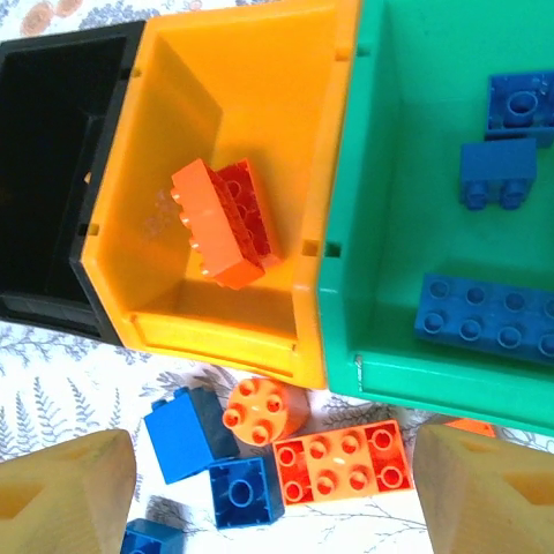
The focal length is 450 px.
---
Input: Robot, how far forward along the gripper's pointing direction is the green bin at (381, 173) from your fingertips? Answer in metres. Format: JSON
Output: {"answer_m": 0.146}
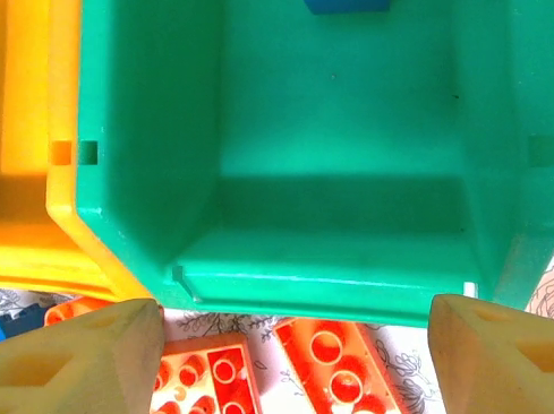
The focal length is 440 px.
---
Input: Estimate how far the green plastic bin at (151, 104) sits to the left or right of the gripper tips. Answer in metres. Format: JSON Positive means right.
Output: {"right_m": -0.044}
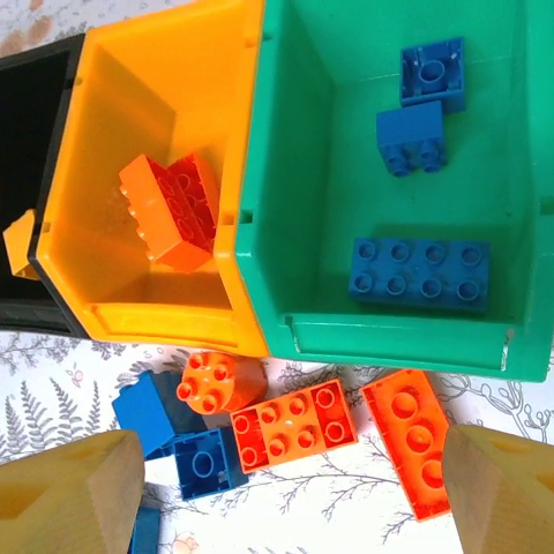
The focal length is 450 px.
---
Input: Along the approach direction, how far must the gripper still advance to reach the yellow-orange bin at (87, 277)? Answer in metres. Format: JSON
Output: {"answer_m": 0.162}
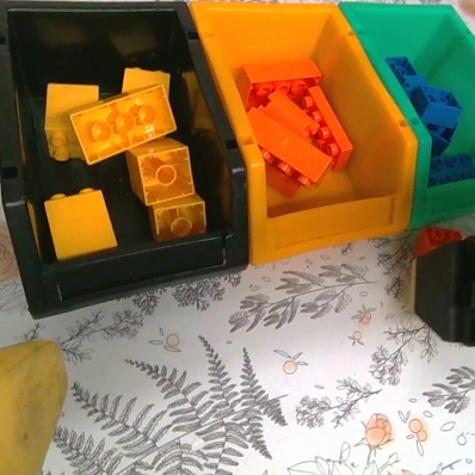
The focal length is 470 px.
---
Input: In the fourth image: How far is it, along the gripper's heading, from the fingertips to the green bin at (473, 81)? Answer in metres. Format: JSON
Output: {"answer_m": 0.328}
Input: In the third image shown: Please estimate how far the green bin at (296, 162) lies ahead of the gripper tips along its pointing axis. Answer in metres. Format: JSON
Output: {"answer_m": 0.153}
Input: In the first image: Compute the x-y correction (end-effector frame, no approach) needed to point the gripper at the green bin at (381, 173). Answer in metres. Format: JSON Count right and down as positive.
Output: {"right_m": 0.054, "down_m": -0.025}
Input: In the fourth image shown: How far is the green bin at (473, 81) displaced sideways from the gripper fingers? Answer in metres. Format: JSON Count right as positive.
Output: {"right_m": 0.157}
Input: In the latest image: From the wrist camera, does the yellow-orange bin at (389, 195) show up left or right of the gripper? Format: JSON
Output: {"answer": "right"}
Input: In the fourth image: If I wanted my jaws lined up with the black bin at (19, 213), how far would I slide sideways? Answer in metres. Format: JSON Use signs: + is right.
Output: {"right_m": -0.127}
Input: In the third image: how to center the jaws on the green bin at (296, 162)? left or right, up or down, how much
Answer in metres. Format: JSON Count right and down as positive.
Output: {"right_m": 0.004, "down_m": -0.029}
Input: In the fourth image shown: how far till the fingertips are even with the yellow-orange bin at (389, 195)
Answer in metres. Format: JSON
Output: {"answer_m": 0.223}
